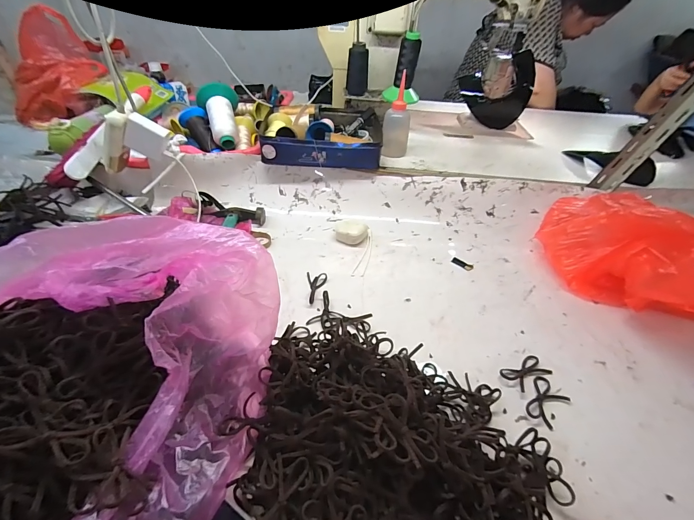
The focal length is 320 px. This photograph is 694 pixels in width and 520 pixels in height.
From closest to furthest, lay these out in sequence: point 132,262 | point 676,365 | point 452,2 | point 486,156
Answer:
point 132,262 < point 676,365 < point 486,156 < point 452,2

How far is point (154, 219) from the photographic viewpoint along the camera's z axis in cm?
34.7

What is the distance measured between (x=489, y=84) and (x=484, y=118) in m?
0.08

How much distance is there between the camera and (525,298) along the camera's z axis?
1.862 ft

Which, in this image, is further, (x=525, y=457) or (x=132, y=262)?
(x=525, y=457)

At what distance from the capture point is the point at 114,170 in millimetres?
648

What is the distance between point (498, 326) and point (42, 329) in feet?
1.93

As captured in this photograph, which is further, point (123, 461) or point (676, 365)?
point (676, 365)

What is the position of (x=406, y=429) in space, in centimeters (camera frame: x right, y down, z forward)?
(5.9, 16.8, 32.2)

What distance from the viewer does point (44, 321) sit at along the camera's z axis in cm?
33.6

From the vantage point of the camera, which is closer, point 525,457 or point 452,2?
point 525,457

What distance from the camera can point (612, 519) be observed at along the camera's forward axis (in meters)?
0.33

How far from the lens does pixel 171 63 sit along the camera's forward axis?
5.599 ft

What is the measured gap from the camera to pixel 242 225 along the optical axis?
602 millimetres

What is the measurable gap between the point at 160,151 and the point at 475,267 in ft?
2.12

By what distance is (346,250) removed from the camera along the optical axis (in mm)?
633

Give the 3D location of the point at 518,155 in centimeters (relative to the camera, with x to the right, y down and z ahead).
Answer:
(42.0, -25.7, 79.5)

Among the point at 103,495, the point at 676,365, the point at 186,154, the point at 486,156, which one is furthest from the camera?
the point at 486,156

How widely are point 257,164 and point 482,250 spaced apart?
50.6cm

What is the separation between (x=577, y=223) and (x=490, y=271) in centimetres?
16.8

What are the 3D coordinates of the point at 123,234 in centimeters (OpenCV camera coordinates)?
(-24.9, -2.8, 36.1)

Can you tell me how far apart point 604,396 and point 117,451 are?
1.854 feet

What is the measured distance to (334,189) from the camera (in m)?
0.71
